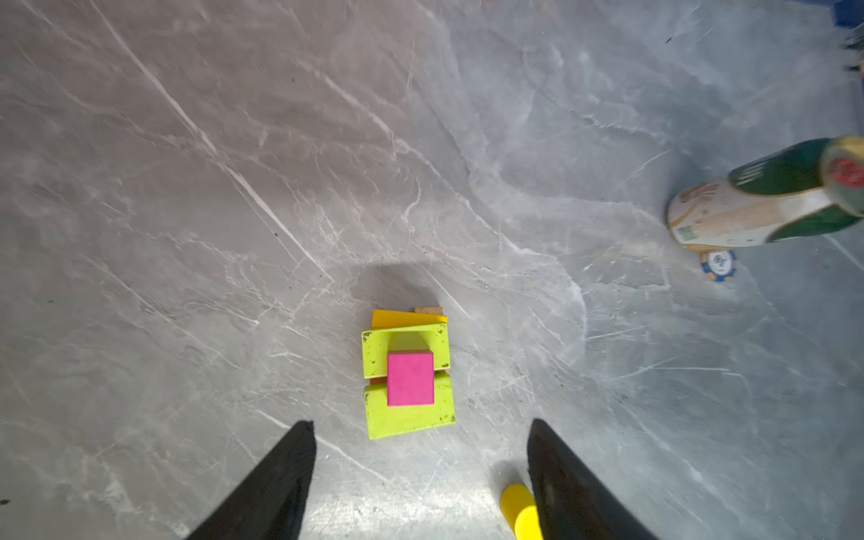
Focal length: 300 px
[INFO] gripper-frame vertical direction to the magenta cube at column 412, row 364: down
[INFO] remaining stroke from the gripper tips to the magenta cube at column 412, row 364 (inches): 3.4
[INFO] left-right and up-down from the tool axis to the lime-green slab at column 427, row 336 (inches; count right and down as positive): 0.3, 2.0
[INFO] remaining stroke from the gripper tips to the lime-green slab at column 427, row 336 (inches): 4.3
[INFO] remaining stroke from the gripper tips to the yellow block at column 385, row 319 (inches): 5.3
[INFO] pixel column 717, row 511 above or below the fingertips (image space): below
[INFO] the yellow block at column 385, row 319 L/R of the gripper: left
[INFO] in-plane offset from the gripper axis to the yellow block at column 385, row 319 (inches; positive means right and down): -1.0, 2.2
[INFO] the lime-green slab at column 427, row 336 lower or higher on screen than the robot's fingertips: higher
